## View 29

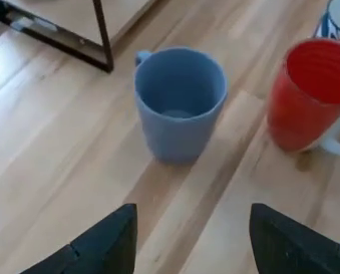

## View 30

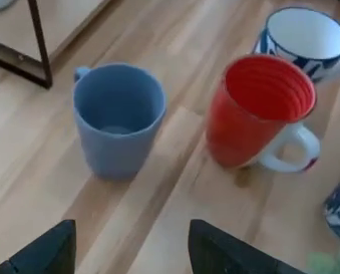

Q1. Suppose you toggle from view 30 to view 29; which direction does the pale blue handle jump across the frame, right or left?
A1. right

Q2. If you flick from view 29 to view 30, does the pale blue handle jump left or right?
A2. left

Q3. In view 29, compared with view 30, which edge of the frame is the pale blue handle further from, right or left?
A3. left

